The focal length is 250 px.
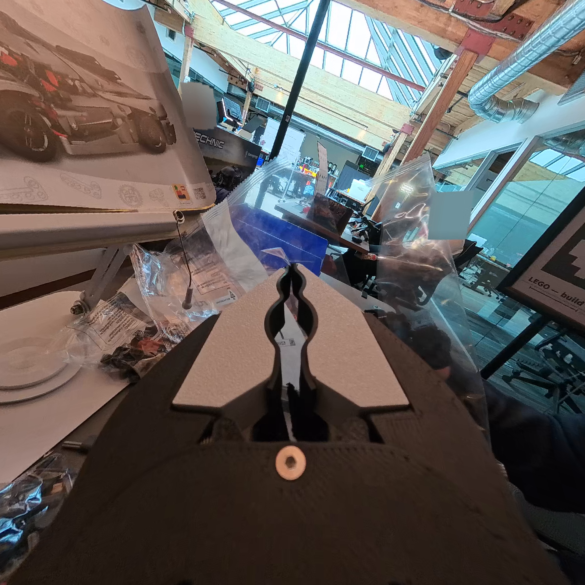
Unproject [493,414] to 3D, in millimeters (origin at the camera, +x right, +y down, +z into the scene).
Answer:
(323, 195, 394)

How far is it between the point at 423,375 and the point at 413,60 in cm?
629.5

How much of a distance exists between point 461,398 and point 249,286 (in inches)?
7.04

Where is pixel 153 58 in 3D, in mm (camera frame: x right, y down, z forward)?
(-141, -238, 249)

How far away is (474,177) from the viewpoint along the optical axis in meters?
4.272

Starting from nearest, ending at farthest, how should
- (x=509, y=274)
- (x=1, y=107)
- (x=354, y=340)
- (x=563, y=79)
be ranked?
(x=354, y=340) → (x=1, y=107) → (x=509, y=274) → (x=563, y=79)

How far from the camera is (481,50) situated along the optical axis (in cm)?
286.0

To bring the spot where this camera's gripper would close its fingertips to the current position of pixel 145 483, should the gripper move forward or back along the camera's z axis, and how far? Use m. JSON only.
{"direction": "back", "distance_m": 0.105}

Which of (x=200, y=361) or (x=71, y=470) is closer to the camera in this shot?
(x=200, y=361)

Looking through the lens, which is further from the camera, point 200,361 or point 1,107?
point 1,107

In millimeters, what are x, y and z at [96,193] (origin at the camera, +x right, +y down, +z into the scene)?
(-144, -73, 180)

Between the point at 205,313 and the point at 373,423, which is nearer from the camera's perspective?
the point at 373,423

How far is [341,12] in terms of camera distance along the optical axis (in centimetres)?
429.1

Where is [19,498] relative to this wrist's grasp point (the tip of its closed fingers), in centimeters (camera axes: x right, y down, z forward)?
(-17.1, 14.5, 0.2)

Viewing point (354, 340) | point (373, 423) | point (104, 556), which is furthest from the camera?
point (354, 340)

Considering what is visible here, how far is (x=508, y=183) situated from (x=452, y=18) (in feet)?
7.530

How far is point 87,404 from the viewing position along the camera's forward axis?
0.758ft

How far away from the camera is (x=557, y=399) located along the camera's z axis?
229.8cm

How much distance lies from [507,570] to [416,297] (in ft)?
0.416

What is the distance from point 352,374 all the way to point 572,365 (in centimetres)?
371.1

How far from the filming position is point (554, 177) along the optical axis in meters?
3.452

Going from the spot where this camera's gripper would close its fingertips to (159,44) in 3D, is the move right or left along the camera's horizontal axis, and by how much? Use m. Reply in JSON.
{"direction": "left", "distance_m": 0.135}

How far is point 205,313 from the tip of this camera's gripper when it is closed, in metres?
0.125

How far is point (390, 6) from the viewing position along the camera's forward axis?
9.601 ft

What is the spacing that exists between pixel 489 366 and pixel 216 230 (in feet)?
2.845

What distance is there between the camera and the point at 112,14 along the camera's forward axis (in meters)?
0.227

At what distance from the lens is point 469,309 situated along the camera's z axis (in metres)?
4.194
